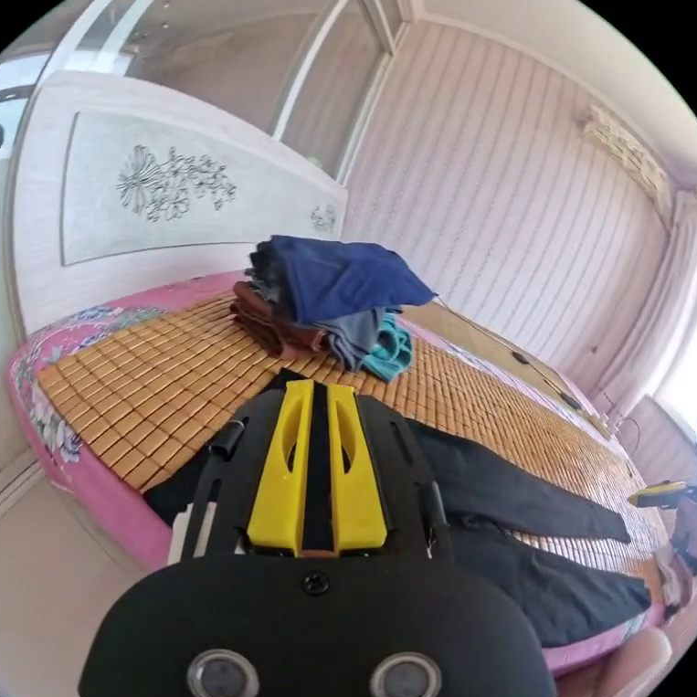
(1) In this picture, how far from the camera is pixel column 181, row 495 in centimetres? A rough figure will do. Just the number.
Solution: 26
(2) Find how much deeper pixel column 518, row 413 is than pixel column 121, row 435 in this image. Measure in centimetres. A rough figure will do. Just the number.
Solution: 66
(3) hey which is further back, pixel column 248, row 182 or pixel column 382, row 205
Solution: pixel column 382, row 205
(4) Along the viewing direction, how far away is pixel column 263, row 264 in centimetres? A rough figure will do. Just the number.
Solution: 68
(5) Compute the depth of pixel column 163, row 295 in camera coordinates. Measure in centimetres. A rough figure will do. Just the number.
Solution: 78
